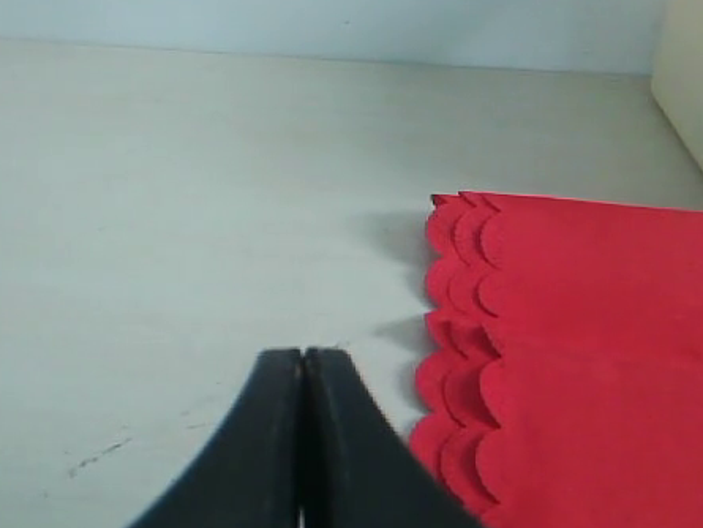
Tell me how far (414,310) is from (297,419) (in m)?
0.315

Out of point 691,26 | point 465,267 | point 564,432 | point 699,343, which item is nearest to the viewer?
point 564,432

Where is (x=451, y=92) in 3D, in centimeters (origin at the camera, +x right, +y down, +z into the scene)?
(8.0, -13.8, 62.4)

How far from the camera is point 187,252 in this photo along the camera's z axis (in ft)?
1.428

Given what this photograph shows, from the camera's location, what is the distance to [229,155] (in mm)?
524

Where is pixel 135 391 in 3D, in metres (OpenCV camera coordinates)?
(-0.098, 0.057, 0.352)

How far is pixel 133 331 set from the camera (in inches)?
15.05

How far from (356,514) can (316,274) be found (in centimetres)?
35.3

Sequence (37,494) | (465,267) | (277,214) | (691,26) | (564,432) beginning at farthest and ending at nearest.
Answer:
1. (691,26)
2. (277,214)
3. (465,267)
4. (564,432)
5. (37,494)

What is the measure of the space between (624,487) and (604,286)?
11.9 centimetres

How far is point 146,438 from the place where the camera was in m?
0.333

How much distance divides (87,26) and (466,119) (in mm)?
335

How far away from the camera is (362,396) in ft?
0.326

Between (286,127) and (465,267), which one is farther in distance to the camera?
(286,127)

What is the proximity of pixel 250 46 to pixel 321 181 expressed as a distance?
0.214m

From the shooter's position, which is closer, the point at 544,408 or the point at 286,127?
the point at 544,408

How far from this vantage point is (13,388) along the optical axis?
34.9 cm

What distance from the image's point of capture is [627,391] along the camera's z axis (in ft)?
1.196

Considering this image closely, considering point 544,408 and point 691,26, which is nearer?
point 544,408

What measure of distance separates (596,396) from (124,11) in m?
0.492

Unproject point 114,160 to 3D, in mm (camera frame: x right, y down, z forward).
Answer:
(-159, -69, 509)

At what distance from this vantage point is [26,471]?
31.6cm

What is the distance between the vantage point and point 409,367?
1.234ft
